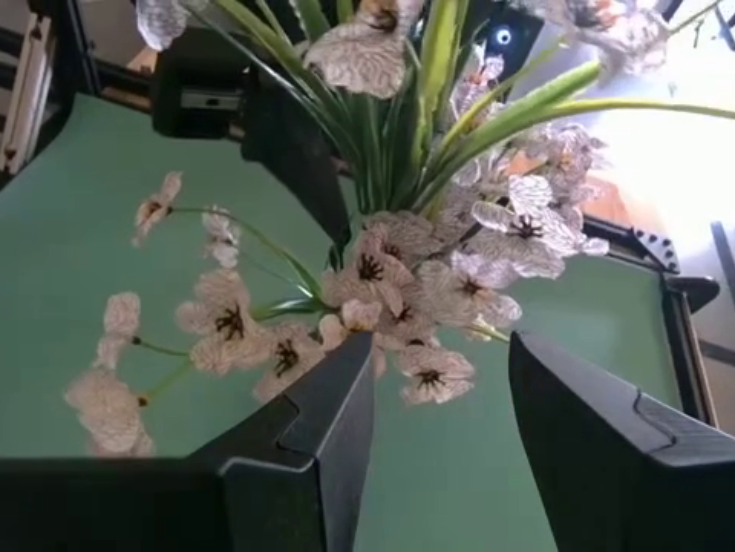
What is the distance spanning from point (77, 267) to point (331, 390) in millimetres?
464

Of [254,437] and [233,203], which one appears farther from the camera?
[233,203]

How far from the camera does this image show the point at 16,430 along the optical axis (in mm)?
381

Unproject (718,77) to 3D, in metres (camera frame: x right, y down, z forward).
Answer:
(2.270, -1.282, 2.998)

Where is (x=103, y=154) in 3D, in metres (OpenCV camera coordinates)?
(-0.276, -0.128, 0.543)

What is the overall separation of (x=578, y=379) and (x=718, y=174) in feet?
9.992

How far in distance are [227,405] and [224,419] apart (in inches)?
0.45

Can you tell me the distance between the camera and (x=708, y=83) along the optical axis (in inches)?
115.11

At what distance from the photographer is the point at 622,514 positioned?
6.0cm

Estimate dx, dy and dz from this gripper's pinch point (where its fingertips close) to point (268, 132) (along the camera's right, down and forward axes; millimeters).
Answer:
(-67, -87, 138)

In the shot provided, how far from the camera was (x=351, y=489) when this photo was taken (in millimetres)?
81

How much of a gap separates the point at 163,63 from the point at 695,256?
233.7 cm

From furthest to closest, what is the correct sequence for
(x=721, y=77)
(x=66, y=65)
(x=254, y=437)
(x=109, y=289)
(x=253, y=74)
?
(x=721, y=77), (x=66, y=65), (x=109, y=289), (x=253, y=74), (x=254, y=437)

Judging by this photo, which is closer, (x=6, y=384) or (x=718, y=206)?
(x=6, y=384)

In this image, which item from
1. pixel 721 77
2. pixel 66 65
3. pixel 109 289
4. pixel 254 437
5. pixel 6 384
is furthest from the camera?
pixel 721 77

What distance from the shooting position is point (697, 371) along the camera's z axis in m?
0.525

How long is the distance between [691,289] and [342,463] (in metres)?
0.659

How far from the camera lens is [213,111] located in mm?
246

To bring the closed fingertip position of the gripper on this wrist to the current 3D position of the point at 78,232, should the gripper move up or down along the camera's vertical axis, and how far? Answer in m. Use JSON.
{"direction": "up", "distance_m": 0.058}

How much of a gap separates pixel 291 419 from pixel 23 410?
41.1cm

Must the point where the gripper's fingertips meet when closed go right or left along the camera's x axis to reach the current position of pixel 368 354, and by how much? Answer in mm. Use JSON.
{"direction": "left", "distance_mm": 19}

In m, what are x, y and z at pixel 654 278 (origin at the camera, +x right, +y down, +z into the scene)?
(0.367, 0.003, 0.606)

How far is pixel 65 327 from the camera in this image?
0.431 m

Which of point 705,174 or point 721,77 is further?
point 721,77

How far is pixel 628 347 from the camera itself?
54.3 centimetres

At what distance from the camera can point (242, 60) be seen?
0.744 ft

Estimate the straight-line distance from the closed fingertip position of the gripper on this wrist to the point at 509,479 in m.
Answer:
0.377
